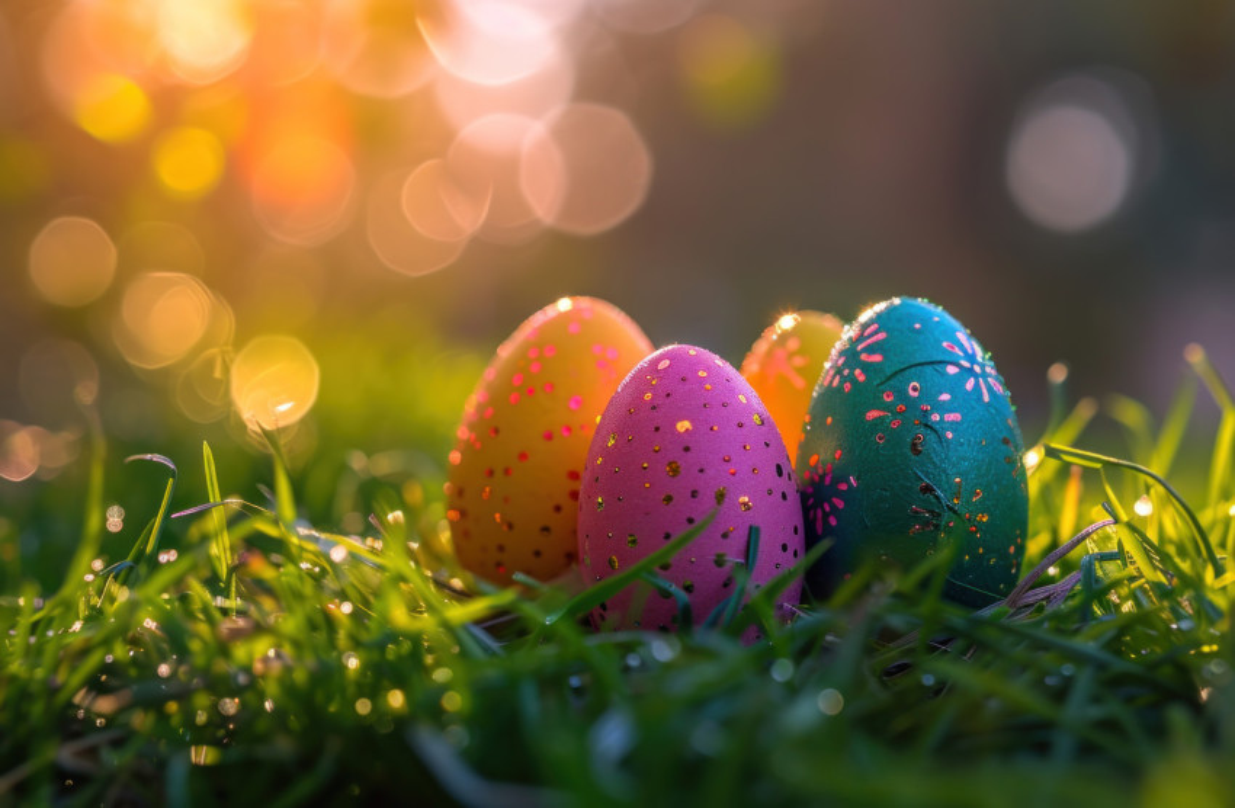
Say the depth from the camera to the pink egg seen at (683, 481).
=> 242 millimeters
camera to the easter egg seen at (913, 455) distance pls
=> 247 millimeters
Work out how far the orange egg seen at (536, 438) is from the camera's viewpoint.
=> 274 millimeters
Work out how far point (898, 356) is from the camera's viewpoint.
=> 252 millimeters
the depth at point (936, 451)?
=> 247 millimeters
